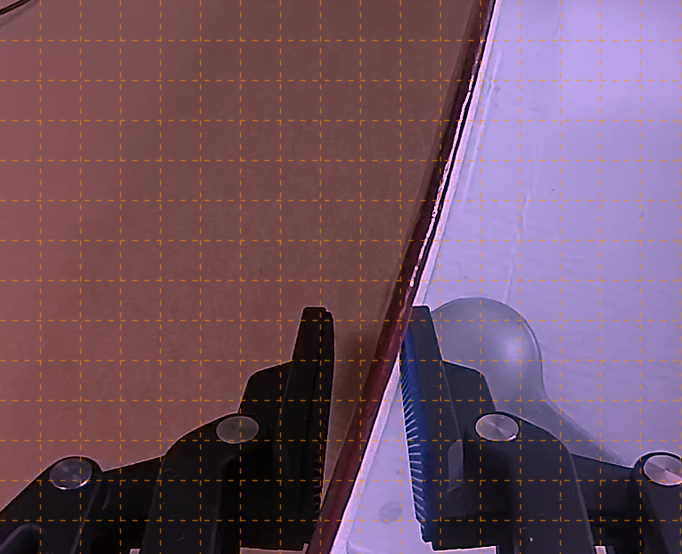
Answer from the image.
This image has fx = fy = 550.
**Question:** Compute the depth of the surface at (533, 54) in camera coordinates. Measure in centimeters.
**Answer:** Maybe 20.0 centimeters.

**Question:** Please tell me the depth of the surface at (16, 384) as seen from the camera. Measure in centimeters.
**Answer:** The surface at (16, 384) sits about 18.5 centimeters away.

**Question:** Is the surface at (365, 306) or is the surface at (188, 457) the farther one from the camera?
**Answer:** Probably the surface at (365, 306).

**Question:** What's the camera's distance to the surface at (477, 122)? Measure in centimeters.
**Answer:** 19.2 centimeters, roughly.

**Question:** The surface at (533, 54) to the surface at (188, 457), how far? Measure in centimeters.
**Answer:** Around 19.8 centimeters.

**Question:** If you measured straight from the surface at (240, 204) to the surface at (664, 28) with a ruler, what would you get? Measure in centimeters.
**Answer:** The distance is about 20.3 centimeters.

